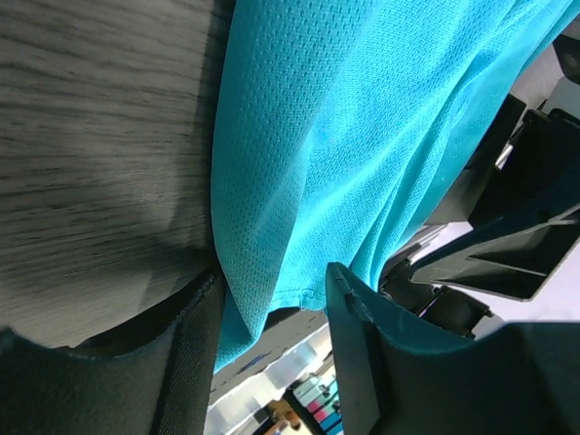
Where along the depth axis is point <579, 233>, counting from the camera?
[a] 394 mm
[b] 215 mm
b

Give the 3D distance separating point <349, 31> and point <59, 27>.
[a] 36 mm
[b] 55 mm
b

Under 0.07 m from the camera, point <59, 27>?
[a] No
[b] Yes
b

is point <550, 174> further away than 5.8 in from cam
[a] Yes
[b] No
a

